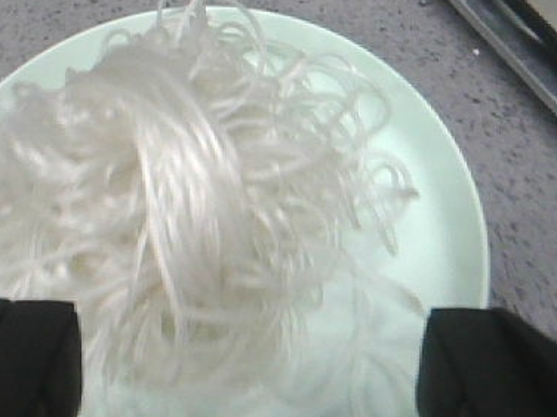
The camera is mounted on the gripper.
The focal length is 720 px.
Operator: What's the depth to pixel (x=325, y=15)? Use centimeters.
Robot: Somewhere near 29.4 cm.
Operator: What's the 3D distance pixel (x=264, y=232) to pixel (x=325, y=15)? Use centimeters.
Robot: ~14.6 cm
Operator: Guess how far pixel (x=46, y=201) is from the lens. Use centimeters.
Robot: I'd estimate 18.4 cm.
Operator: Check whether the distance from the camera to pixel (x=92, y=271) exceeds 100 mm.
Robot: Yep.
